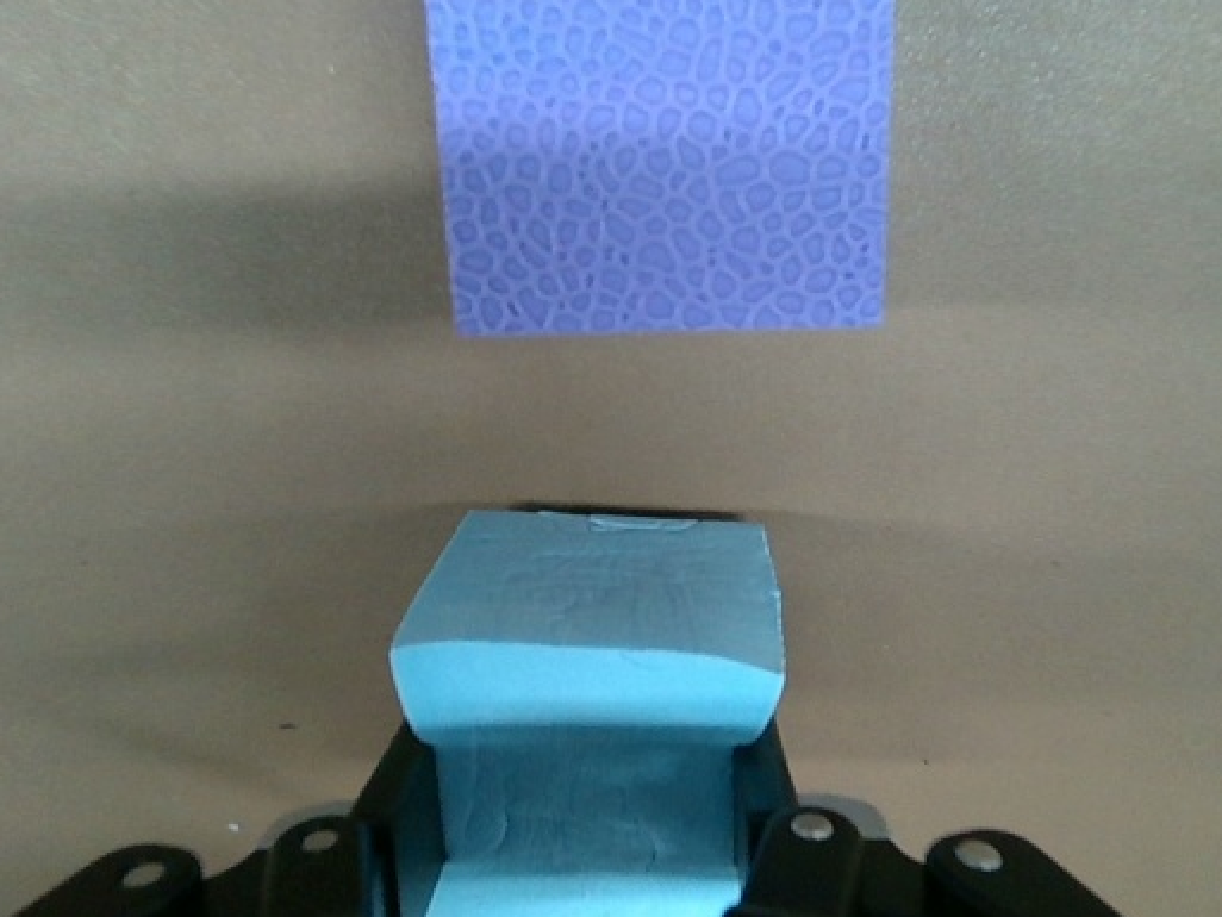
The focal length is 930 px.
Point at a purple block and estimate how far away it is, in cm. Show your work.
Position in the image: (661, 34)
Edges: (437, 98), (889, 98)
Apparent span = 889 - 437 = 452 px
Real span ≈ 5.5 cm
Distance = focal length × real span / apparent span = 930 × 5.5 / 452 = 11.3 cm
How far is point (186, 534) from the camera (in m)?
0.193
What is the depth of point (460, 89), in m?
0.111
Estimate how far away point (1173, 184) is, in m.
0.166
